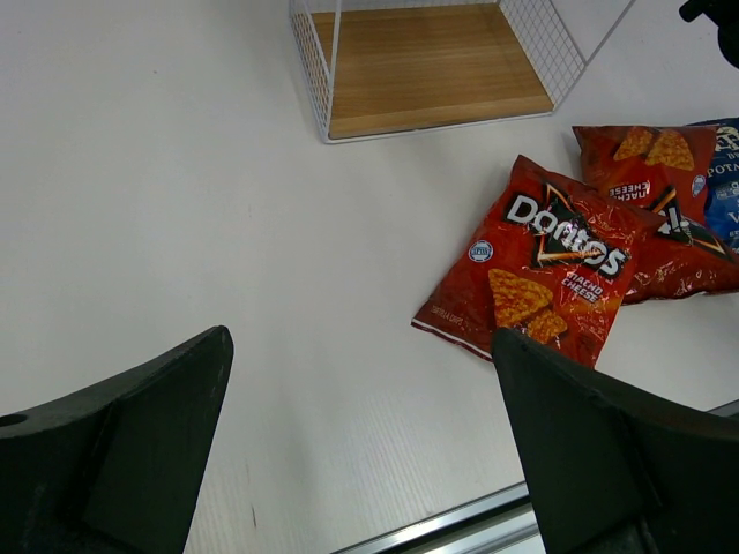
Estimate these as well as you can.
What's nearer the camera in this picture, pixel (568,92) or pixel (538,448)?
pixel (538,448)
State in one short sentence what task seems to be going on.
The gripper seems to be about to pick up a chip bag, perhaps to put it in the wire rack.
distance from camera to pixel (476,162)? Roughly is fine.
0.52 m
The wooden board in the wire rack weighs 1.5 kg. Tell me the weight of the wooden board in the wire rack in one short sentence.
The wooden board weighs 1.5 kg.
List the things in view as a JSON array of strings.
["red Doritos Nacho Cheese bags", "blue chip bag", "white wire rack with a wooden board", "white tabletop", "black gripper fingers", "metal rail", "black object in the top right corner"]
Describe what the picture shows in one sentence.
An open black gripper is above a white surface with red Doritos bags and a blue chip bag on the right and a white wire rack with a wooden base at the top.
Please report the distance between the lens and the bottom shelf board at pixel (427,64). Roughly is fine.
0.55 m
